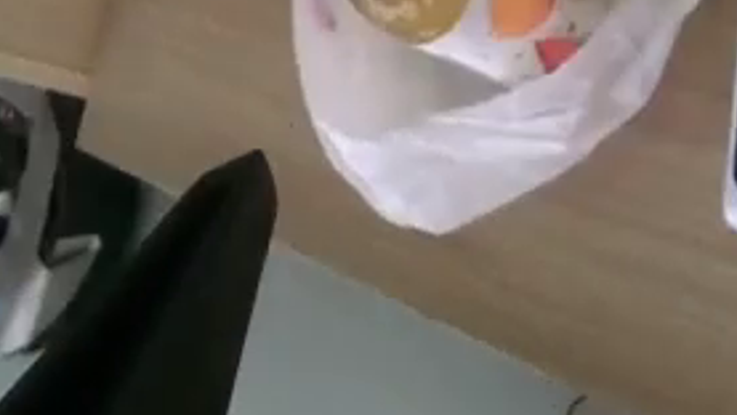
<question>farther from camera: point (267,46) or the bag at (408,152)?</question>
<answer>Comparing how far point (267,46) and the bag at (408,152) are from the camera, the farther is point (267,46).</answer>
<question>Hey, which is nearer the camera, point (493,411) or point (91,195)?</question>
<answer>From the camera's viewpoint, the closer of point (493,411) and point (91,195) is point (493,411).</answer>
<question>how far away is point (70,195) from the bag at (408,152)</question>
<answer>Between the bag at (408,152) and point (70,195), the distance is 168.2 cm.</answer>
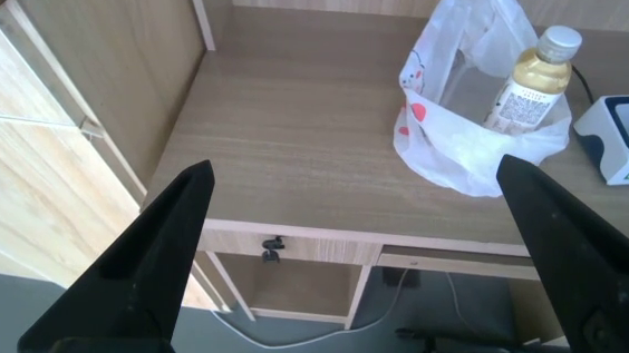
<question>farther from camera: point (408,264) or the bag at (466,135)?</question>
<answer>Comparing how far point (408,264) and the bag at (466,135) are from the camera, the farther is point (408,264).</answer>
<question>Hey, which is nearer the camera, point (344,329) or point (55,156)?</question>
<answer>From the camera's viewpoint, the closer of point (344,329) and point (55,156) is point (55,156).</answer>
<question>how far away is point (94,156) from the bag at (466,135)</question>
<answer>Between the bag at (466,135) and point (94,156), the distance is 43.6 cm.</answer>
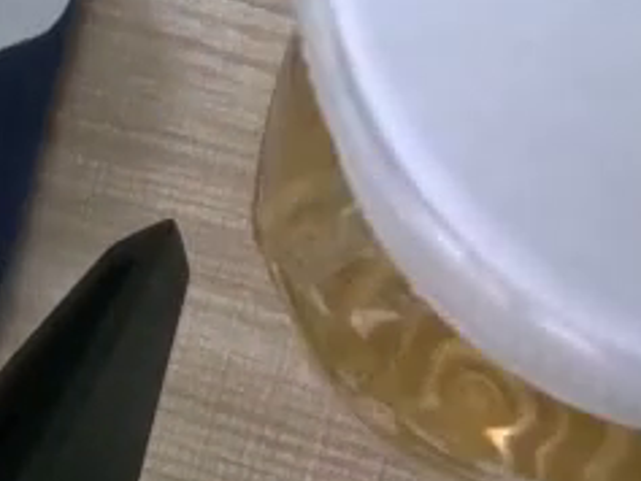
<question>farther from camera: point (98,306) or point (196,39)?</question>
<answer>Comparing how far point (98,306) and point (196,39) are from the camera, the farther is point (196,39).</answer>
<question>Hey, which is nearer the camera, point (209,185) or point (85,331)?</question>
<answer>From the camera's viewpoint, the closer of point (209,185) and point (85,331) is point (85,331).</answer>
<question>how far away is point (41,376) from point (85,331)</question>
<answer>Between point (85,331) and point (41,376), the distance is 0.8 cm.</answer>
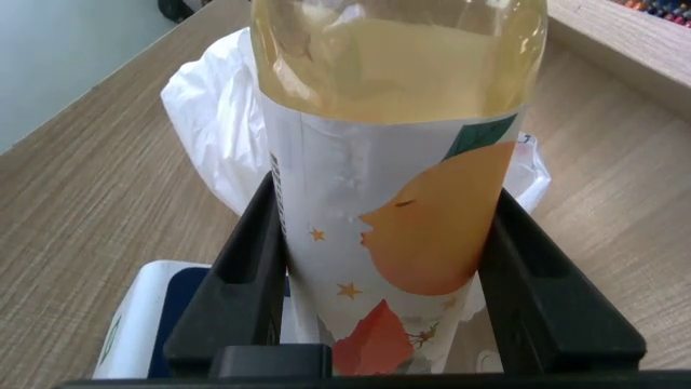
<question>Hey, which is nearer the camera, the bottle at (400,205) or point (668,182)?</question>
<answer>From the camera's viewpoint, the closer of the bottle at (400,205) and point (668,182) is the bottle at (400,205).</answer>
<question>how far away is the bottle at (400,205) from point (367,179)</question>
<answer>Between point (367,179) and the bottle at (400,205), the distance is 1.0 cm.</answer>
